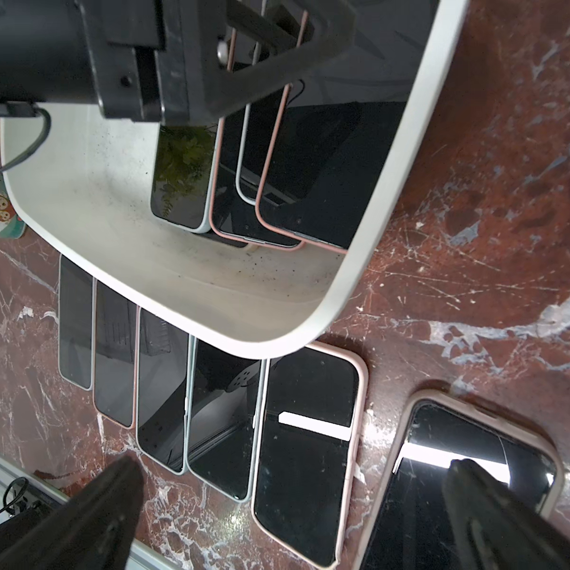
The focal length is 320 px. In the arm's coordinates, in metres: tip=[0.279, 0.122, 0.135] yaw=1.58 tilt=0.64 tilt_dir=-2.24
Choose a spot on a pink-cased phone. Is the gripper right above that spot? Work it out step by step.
Pink-cased phone: pixel (346, 355)
Spot straight below the gripper: (396, 357)
Gap right in the picture: about -0.029 m
Gap up in the picture: about 0.000 m
Picture right, in the arm's axes = (cos(yaw), sin(yaw)) = (cos(1.58), sin(1.58)) = (-0.009, 1.000)
Picture up, in the arm's axes = (-sin(yaw), cos(yaw)) = (-1.000, -0.009)
Move = gap right * picture right + gap up * picture up = -0.029 * (-0.009, 1.000) + 0.000 * (-1.000, -0.009) = (0.000, -0.029) m
Goal = tip + move = (0.279, 0.122) + (0.000, -0.029) = (0.279, 0.093) m
Length of the move = sqrt(0.000^2 + (-0.029)^2) = 0.029 m
Lined up (within 0.02 m)? 0.029 >= 0.02, so no
